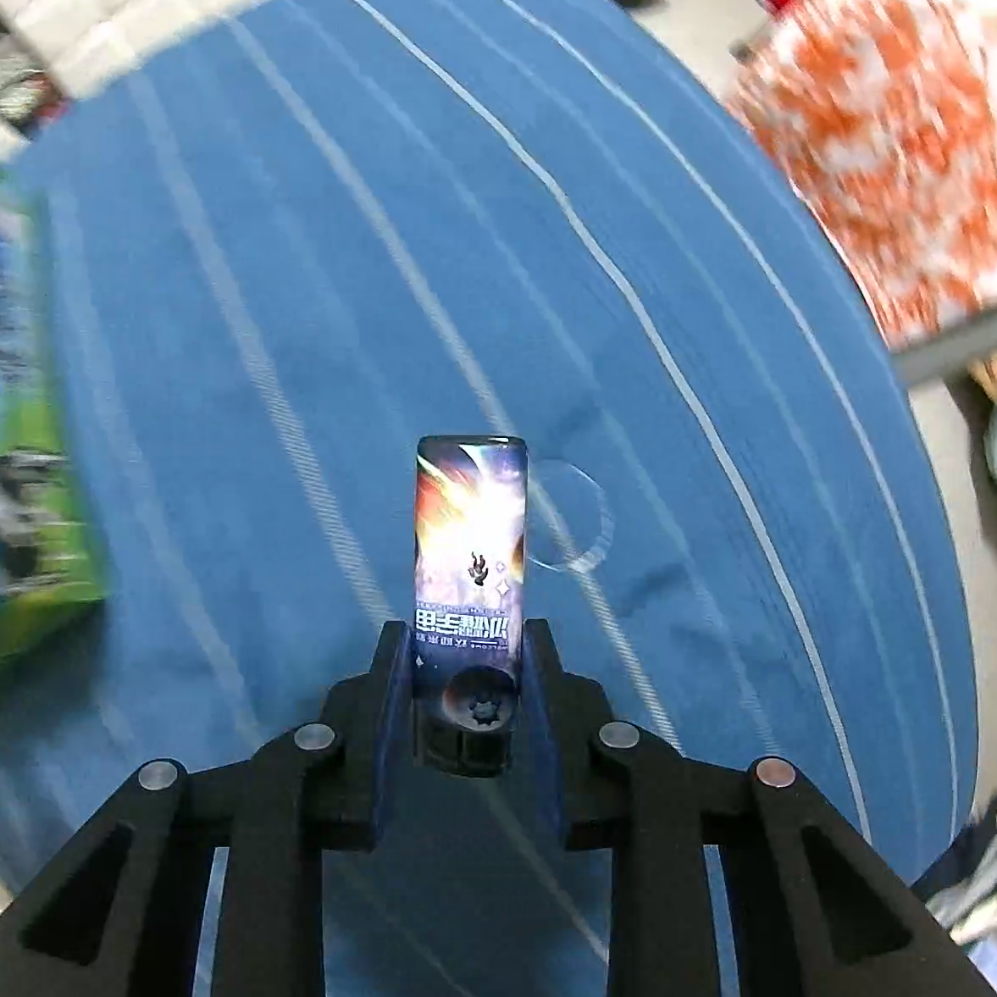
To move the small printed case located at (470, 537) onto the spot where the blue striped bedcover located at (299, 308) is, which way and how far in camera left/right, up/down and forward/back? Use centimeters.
7.1 to the left / 9.0 up / 9.0 forward
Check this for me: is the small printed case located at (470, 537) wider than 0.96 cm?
Yes
